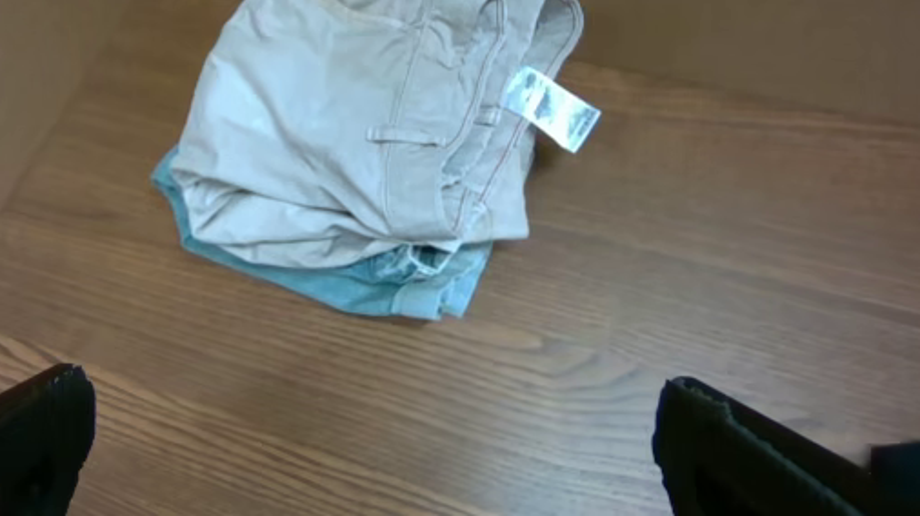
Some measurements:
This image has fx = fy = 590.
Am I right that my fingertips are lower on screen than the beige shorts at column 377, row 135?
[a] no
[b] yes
b
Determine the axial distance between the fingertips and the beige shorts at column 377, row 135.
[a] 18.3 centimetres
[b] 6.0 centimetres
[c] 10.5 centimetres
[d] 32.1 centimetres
d
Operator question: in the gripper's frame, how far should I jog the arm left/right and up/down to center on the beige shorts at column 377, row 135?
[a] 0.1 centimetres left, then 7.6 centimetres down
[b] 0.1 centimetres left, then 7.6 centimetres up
a
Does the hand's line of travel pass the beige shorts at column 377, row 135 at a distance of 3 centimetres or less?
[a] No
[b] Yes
a
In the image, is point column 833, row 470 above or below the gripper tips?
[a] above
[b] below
b
